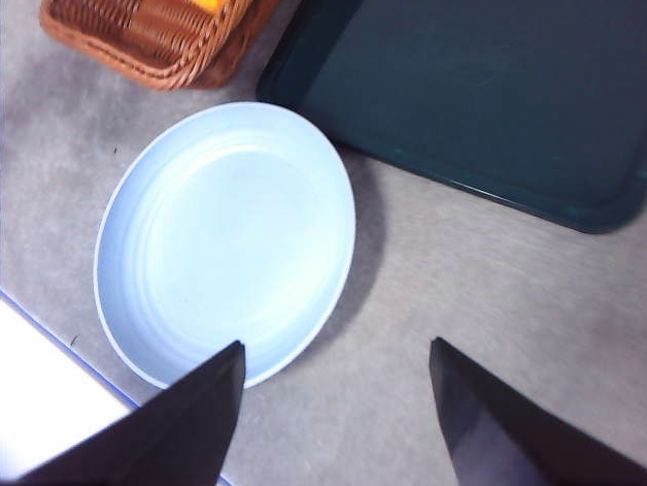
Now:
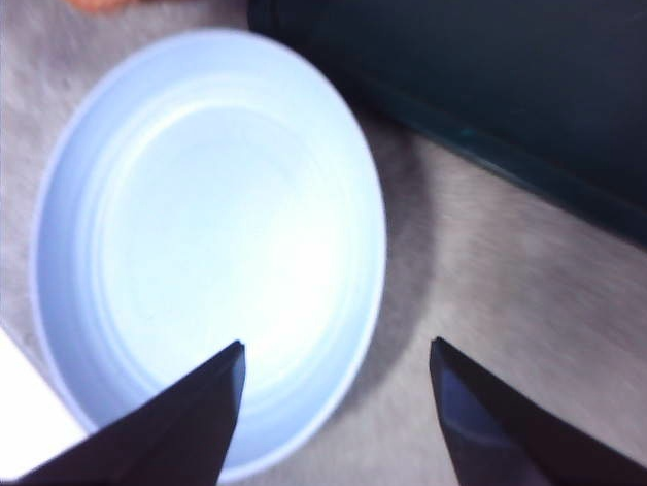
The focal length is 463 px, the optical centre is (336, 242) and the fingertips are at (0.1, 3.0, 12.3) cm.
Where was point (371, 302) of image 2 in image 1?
[345, 264]
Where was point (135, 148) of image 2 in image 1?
[173, 185]
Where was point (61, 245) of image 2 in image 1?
[115, 256]
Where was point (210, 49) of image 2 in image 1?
[236, 114]
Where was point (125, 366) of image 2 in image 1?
[164, 339]
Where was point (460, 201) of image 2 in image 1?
[398, 192]
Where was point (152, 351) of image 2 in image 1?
[186, 325]
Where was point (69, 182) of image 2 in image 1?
[123, 211]
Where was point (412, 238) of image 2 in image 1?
[371, 218]
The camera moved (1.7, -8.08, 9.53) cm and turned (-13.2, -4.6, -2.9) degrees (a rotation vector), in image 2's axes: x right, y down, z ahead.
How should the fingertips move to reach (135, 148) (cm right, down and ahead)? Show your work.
Same point in image 1: (173, 185)
Lens distortion: small
With the camera's turn undone = (173, 185) rotated by (13.2, 4.6, 2.9) degrees = (212, 67)
Shift in y = 67 - 148 = -81 px
Pixels from centre = 67 - 242 = -175 px
Depth = (focal length * move down - pixels from centre * move ahead) / shift = (463 * (-8.08) - (-175) * 9.53) / (-81) = (-3741.04 - (-1667.75)) / (-81) = -2073.29 / (-81) = 25.6 cm
Right of the camera = (x - centre x) * depth / focal length = (135 - 336) * 25.6 / 463 = -11.1 cm
Down from the camera = (y - centre y) * depth / focal length = (148 - 242) * 25.6 / 463 = -5.2 cm
Offset = (right, down, depth) - fingertips = (-11.1, -5.2, 25.6) - (0.1, 3.0, 12.3) = (-11.2, -8.2, 13.3) cm
Between the fingers? no
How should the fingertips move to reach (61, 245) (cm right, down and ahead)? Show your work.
Same point in image 1: (115, 256)
Lens distortion: small
With the camera's turn undone = (115, 256) rotated by (13.2, 4.6, 2.9) degrees = (157, 139)
Shift in y = 139 - 245 = -106 px
Pixels from centre = 139 - 242 = -103 px
Depth = (focal length * move down - pixels from centre * move ahead) / shift = (463 * (-8.08) - (-103) * 9.53) / (-106) = (-3741.04 - (-981.59)) / (-106) = -2759.45 / (-106) = 26.0 cm
Right of the camera = (x - centre x) * depth / focal length = (61 - 336) * 26.0 / 463 = -15.4 cm
Down from the camera = (y - centre y) * depth / focal length = (245 - 242) * 26.0 / 463 = 0.2 cm
Offset = (right, down, depth) - fingertips = (-15.4, 0.2, 26.0) - (0.1, 3.0, 12.3) = (-15.5, -2.8, 13.7) cm
Between the fingers? no
